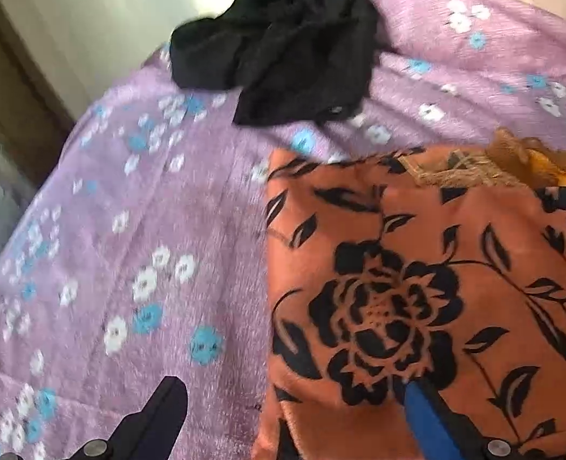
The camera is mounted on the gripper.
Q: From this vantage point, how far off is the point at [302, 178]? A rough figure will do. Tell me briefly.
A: 19 cm, roughly.
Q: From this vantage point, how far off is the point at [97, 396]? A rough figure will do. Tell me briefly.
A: 17 cm, roughly.
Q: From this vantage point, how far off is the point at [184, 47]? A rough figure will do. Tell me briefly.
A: 32 cm, roughly.
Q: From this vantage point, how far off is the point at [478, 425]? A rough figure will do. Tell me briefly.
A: 10 cm, roughly.
